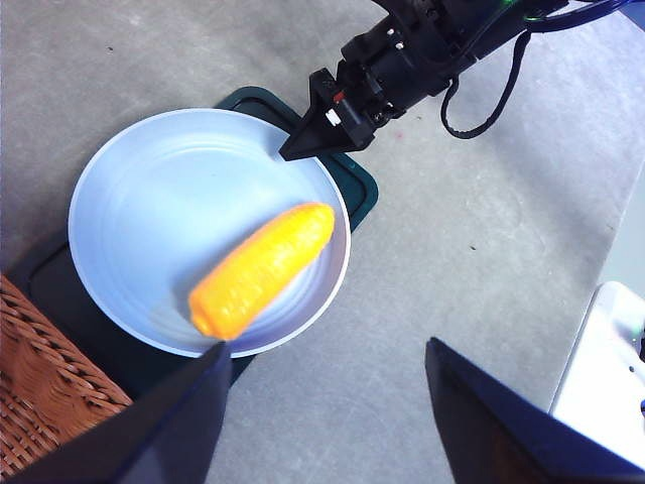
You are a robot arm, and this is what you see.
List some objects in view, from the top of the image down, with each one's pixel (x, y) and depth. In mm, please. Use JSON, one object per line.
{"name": "light blue plate", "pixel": [159, 205], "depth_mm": 365}
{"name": "dark green tray", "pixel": [47, 275], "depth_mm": 321}
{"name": "brown wicker basket", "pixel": [50, 393], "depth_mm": 262}

